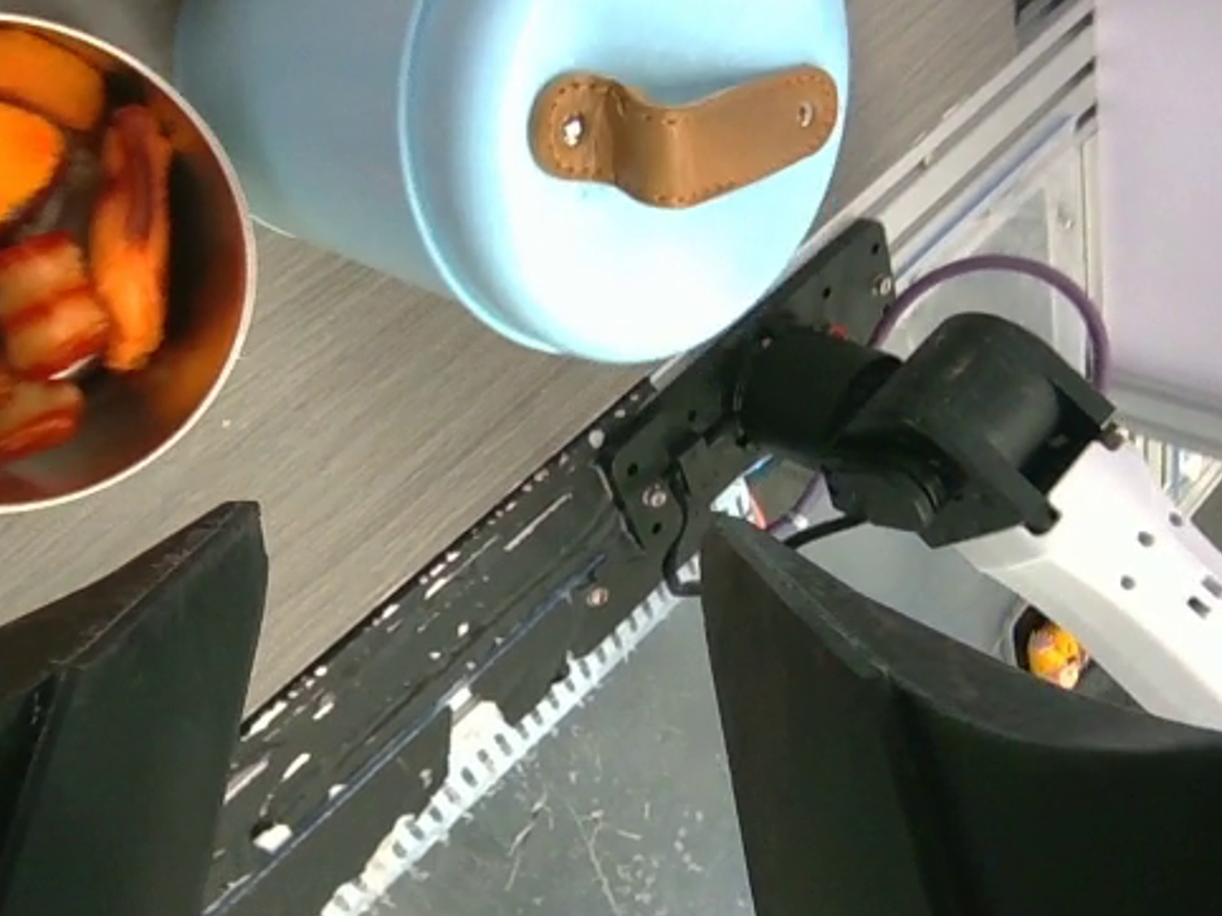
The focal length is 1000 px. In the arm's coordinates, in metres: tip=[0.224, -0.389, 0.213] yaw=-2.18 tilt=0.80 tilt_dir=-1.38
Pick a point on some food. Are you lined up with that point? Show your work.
Food: at (130, 231)
Spot straight below the gripper: (149, 319)
Gap right in the picture ≈ -0.004 m
Gap up in the picture ≈ 0.024 m
Picture right, in the arm's axes = (cos(yaw), sin(yaw)) = (cos(-2.18), sin(-2.18)) = (-0.572, -0.820)
Picture up, in the arm's axes = (-sin(yaw), cos(yaw)) = (0.820, -0.572)
Move = gap right * picture right + gap up * picture up = -0.004 * (-0.572, -0.820) + 0.024 * (0.820, -0.572) = (0.022, -0.010) m
New position = tip + move = (0.224, -0.389) + (0.022, -0.010) = (0.246, -0.399) m
Length of the move = sqrt(0.022^2 + (-0.010)^2) = 0.024 m
Lined up (within 0.02 m)? 0.024 >= 0.02, so no
